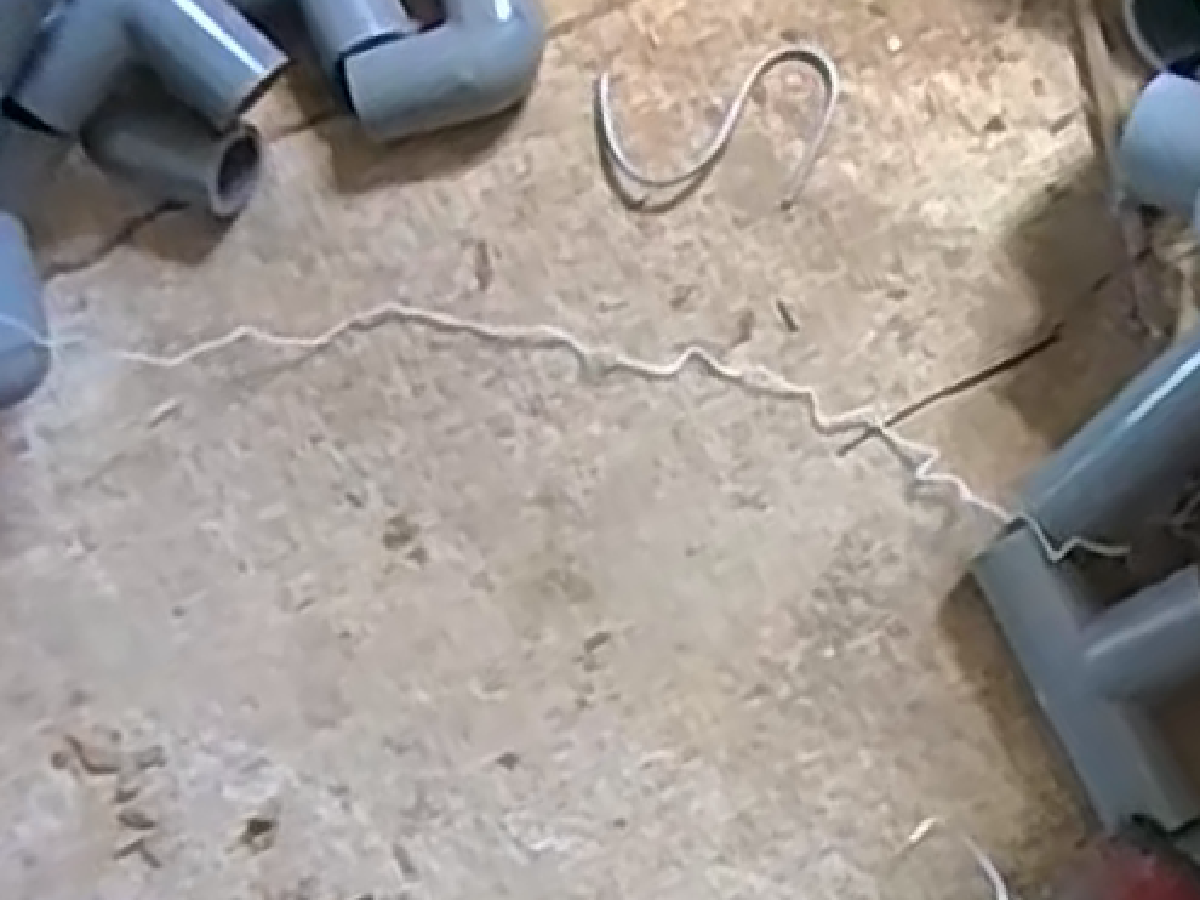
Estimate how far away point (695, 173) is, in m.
0.493
